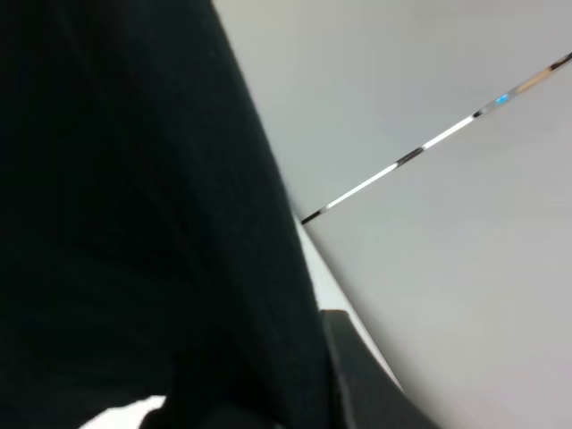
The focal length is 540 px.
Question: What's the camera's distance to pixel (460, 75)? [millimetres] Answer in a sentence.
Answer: The distance from the camera to pixel (460, 75) is 603 millimeters.

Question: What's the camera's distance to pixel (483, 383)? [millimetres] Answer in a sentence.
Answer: The distance from the camera to pixel (483, 383) is 729 millimeters.

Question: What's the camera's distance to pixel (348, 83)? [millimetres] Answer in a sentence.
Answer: The distance from the camera to pixel (348, 83) is 685 millimeters.

